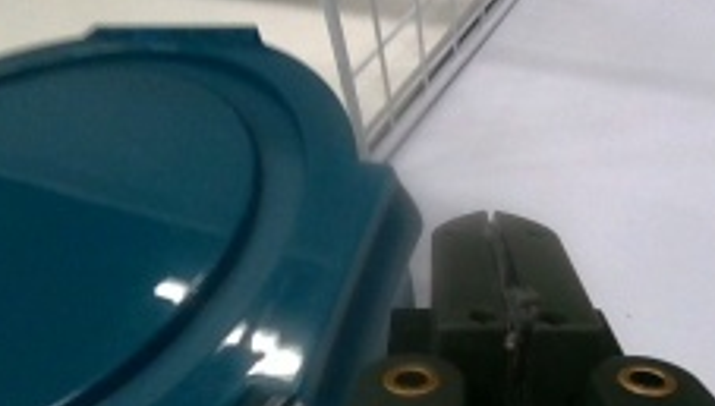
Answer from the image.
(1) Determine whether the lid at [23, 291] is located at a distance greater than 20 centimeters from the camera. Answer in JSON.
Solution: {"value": false}
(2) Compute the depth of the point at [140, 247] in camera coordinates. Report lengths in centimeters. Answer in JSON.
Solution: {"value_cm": 12.4}
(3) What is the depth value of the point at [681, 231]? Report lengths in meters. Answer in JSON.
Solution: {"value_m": 0.189}
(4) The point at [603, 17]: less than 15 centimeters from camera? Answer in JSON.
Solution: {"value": false}
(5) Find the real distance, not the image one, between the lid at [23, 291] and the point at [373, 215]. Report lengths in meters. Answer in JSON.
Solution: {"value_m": 0.063}
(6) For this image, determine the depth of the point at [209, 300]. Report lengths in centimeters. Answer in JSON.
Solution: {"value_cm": 11.5}
